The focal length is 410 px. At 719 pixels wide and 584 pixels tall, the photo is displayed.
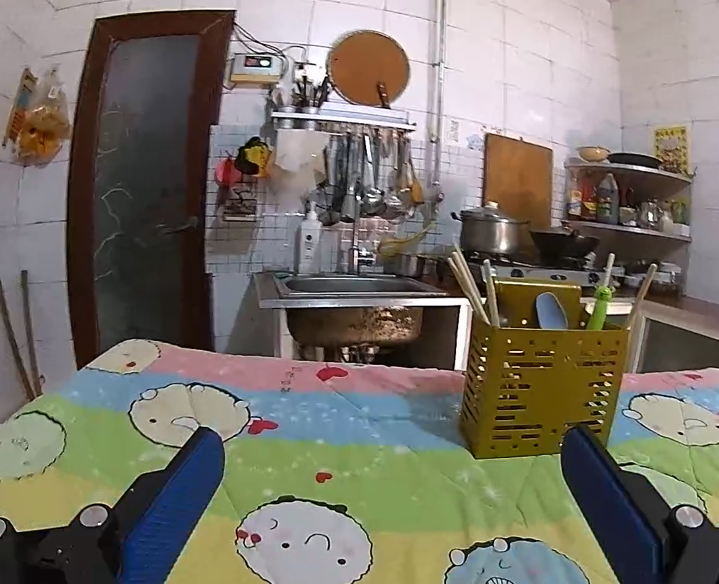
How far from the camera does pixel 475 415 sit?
0.370 metres

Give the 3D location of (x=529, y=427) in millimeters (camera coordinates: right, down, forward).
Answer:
(161, 128, 354)

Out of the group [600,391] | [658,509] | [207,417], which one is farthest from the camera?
[207,417]

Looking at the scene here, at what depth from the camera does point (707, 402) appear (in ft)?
1.330

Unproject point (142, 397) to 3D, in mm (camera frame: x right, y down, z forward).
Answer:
(-255, 118, 422)

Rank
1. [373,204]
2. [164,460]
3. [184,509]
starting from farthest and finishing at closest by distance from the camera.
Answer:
1. [373,204]
2. [164,460]
3. [184,509]

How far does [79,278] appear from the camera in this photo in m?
1.442

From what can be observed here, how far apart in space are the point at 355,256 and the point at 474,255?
1.567 feet

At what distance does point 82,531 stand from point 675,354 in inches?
72.64

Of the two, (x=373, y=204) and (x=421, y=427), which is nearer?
(x=421, y=427)

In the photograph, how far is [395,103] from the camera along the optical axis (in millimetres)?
1677

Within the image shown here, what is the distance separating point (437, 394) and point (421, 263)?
123.2 centimetres

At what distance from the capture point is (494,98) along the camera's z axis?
71.20 inches

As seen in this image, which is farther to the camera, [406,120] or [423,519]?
[406,120]

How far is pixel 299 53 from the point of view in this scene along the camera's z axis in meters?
1.525

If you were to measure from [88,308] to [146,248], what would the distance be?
0.373 m

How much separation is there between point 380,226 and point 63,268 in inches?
54.38

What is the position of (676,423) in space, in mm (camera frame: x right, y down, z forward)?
(384, 156, 373)

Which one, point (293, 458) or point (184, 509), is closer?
point (184, 509)

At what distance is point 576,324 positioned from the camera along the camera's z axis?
41.4 cm

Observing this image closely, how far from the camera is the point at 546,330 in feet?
1.110

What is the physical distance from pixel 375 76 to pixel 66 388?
1661mm

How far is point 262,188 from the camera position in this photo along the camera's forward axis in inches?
62.62
